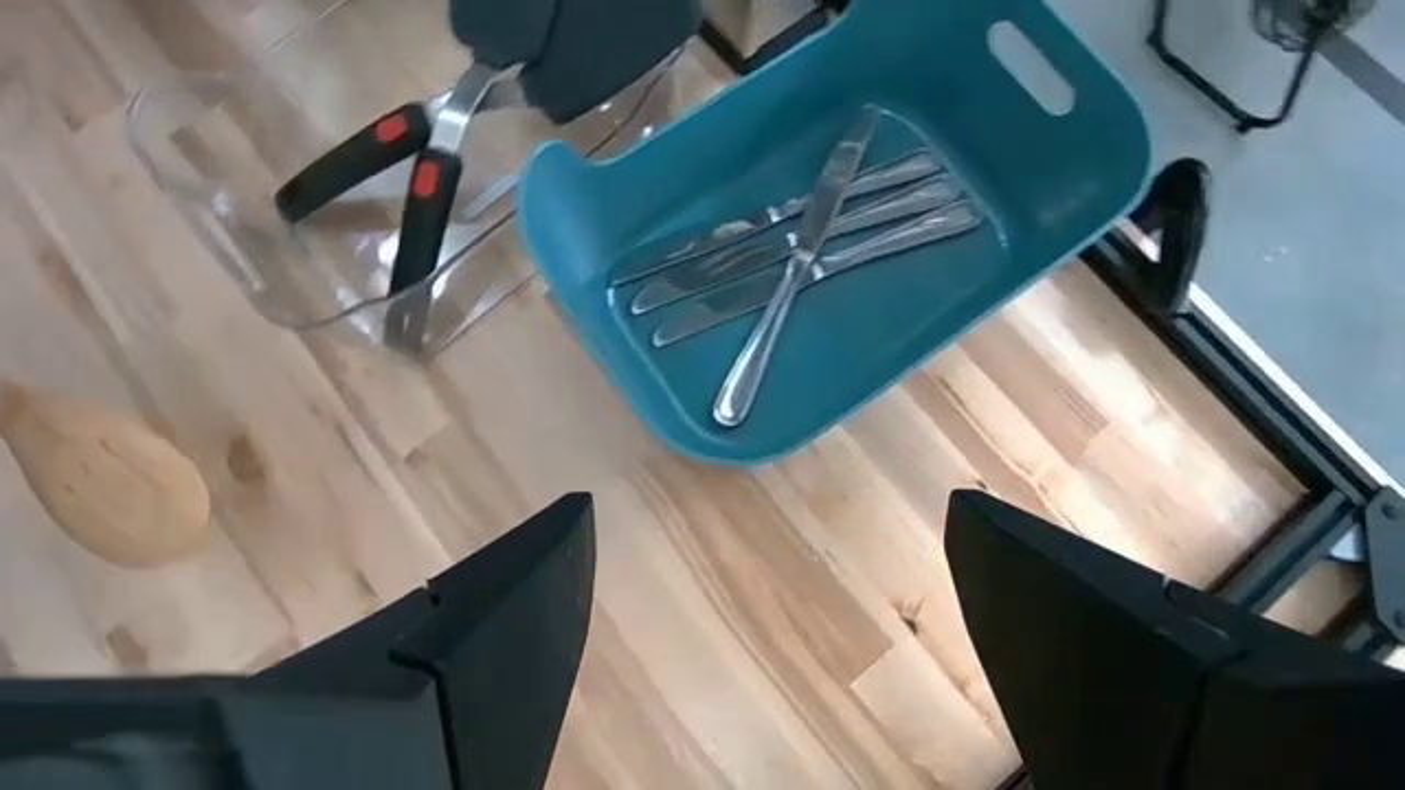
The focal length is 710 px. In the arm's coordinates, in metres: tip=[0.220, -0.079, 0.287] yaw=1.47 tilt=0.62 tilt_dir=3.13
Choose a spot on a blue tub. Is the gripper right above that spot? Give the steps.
Blue tub: pixel (1052, 198)
Spot straight below the gripper: (768, 562)
Error right in the image ≈ 0.162 m
Error up in the image ≈ 0.198 m
Image right, in the arm's axes = (cos(yaw), sin(yaw)) = (cos(1.47), sin(1.47)) = (0.101, 0.995)
Image up, in the arm's axes = (-sin(yaw), cos(yaw)) = (-0.995, 0.101)
Move = error right · image right + error up · image up = 0.162 · (0.101, 0.995) + 0.198 · (-0.995, 0.101) = (-0.181, 0.181) m
New position = tip + move = (0.220, -0.079) + (-0.181, 0.181) = (0.039, 0.102) m
Distance to move = √((-0.181)² + 0.181²) = 0.256 m
Lined up (within 0.02 m)? 0.256 ≥ 0.02, so no
